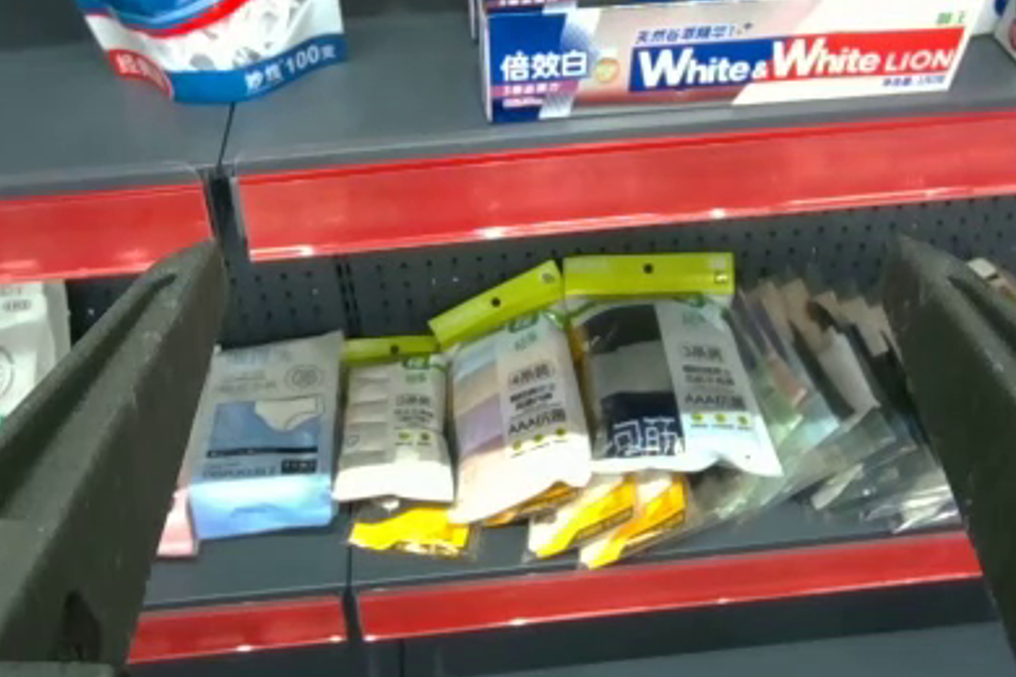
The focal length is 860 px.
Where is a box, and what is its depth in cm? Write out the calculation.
Position in the image: (840, 27)
Edge pixels: (483, 52), (969, 15)
Size in pixels = √((969 − 483)² + (52 − 15)²) = 487 px
Actual size ≈ 22.0 cm
Distance from the camera = focal length × actual size ÷ size in pixels = 860 × 22.0 ÷ 487 = 38.9 cm
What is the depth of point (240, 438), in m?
0.75
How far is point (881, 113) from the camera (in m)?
0.40
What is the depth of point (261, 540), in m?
0.73
